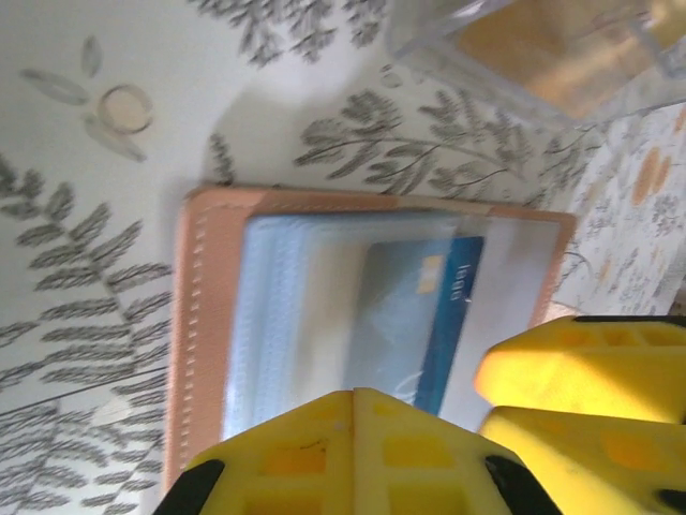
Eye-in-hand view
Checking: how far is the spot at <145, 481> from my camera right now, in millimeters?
Around 94 mm.
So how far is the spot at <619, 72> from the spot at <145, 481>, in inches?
Around 6.9 in.
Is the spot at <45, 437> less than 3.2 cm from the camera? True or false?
False.
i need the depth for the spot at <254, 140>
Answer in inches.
Around 3.3 in.
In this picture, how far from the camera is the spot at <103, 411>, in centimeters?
Around 8.2 cm.
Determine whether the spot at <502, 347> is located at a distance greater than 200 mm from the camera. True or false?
False.
